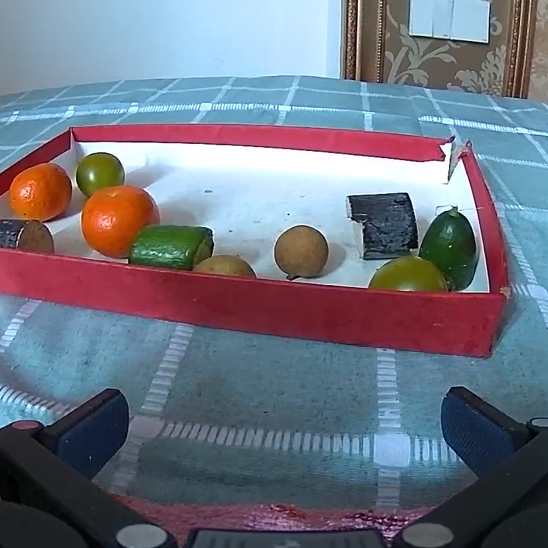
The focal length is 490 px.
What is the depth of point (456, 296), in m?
0.18
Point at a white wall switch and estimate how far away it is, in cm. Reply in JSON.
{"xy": [422, 0], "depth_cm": 78.5}
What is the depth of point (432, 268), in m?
0.20
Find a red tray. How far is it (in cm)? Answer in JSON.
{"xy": [259, 171], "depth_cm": 36.0}
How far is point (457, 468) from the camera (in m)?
0.16
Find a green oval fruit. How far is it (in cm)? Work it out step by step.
Position in the image: (404, 274)
Edge pixels: (376, 270), (443, 275)
Size in the image = sqrt((443 - 376)**2 + (275 - 270)**2) = 67 px
Actual size ~ 2.9 cm
Depth = focal length * actual size / size in the image = 490 * 2.9 / 67 = 21.2 cm
